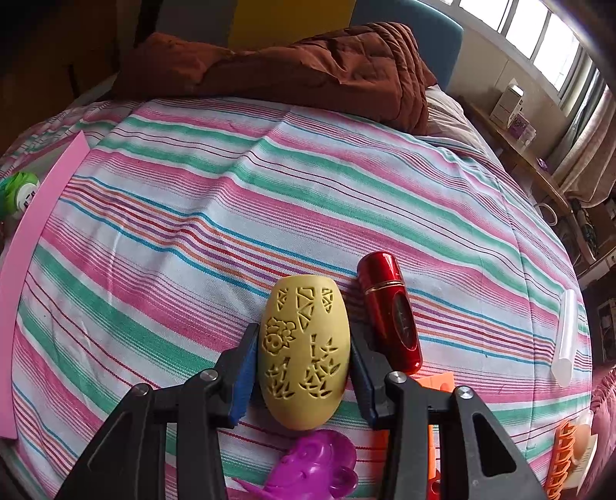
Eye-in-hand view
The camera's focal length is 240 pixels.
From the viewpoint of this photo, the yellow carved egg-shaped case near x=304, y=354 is 9 centimetres away.
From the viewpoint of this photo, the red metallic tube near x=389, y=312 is 12 centimetres away.
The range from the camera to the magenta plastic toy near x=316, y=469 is 7 centimetres.
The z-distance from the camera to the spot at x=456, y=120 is 32 centimetres.
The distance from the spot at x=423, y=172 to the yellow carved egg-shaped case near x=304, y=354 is 23 centimetres.
